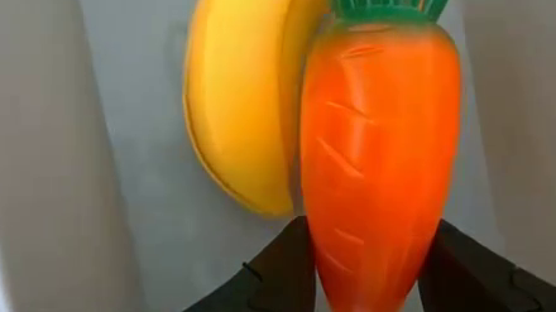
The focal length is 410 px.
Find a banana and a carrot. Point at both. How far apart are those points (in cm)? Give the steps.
Banana: pixel (260, 9), depth ≈ 11.0 cm
Carrot: pixel (383, 76), depth ≈ 7.9 cm
Difference across the image ≈ 3.8 cm
Depth difference = 11.0 - 7.9 = 3.1 cm
Distance = √(difference across the image² + depth difference²) = √(3.8² + 3.1²) = 4.9 cm
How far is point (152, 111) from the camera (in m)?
0.14
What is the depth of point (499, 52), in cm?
16.1
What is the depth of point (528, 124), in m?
0.16
